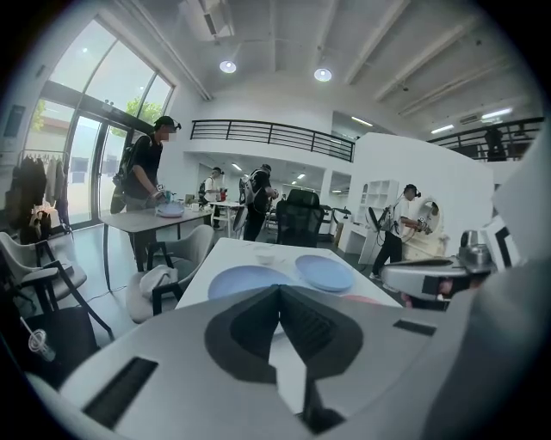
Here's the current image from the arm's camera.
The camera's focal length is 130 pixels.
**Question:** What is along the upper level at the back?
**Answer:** It's a balcony with a dark railing.

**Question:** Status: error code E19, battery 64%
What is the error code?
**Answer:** E19

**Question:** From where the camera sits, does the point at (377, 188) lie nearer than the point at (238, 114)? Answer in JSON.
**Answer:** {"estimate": true}

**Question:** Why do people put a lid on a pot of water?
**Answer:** A lid traps heat, so the water boils faster.

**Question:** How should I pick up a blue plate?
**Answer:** Grip it gently by the rim.

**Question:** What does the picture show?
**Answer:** A bright, high-ceilinged room where several people wearing headgear stand near tables, with blue plates on a white table in front of the gripper.

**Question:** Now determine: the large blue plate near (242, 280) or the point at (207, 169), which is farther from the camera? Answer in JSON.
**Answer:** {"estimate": "point at (207, 169)"}

